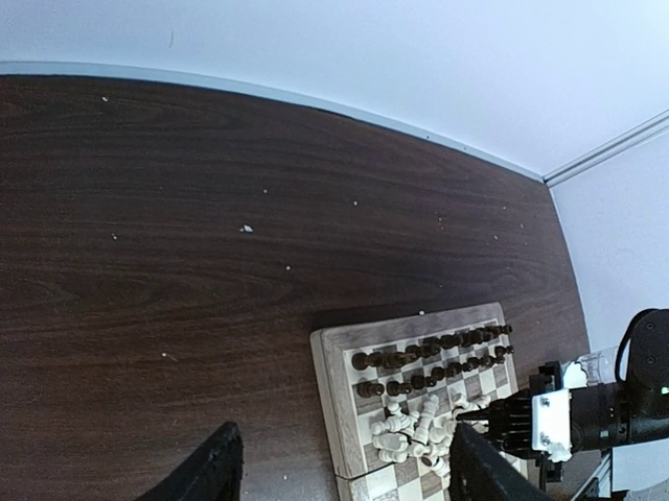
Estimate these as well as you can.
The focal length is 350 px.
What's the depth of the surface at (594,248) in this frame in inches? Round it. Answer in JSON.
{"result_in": 28}
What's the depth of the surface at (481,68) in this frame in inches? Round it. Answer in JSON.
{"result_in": 17}
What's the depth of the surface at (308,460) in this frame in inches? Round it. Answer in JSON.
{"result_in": 11}
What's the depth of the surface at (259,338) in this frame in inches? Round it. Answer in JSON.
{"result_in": 12}
